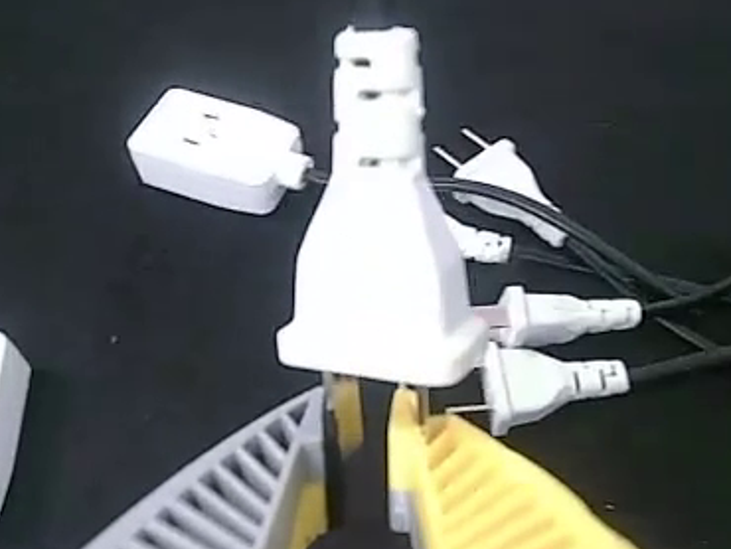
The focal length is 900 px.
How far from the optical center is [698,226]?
0.27 m

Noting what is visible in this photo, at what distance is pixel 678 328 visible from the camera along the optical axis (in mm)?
249

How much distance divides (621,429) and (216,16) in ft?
0.70

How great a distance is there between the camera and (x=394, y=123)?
101 millimetres

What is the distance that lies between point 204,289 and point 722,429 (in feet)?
0.49

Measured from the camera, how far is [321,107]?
1.016 feet

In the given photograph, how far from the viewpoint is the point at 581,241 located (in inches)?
10.11

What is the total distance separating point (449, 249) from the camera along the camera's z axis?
0.339 feet

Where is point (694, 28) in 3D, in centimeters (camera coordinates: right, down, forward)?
(12.0, -9.0, 32.4)

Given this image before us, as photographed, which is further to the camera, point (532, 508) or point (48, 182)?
point (48, 182)

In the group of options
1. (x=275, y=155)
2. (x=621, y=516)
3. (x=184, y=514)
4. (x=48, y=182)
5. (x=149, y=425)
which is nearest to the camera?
(x=184, y=514)

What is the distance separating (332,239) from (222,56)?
0.787 feet

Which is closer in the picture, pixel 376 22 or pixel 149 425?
pixel 376 22

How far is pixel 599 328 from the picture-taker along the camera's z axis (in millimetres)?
244

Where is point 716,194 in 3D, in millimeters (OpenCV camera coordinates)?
(110, -25, 279)

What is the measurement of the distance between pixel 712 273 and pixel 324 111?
0.448 feet

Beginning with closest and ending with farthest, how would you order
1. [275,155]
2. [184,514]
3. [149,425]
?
[184,514], [149,425], [275,155]

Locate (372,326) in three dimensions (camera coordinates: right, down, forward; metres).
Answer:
(0.001, 0.006, 0.102)

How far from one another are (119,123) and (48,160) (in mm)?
27

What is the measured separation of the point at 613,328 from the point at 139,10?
0.22m

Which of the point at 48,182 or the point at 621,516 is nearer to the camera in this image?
the point at 621,516

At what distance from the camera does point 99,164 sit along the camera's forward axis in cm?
30.0

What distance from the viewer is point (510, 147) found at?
0.28 m
